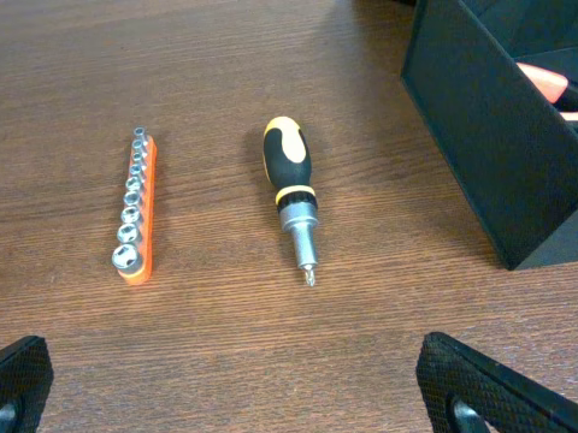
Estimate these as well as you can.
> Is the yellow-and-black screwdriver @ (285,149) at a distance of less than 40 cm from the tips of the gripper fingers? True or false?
true
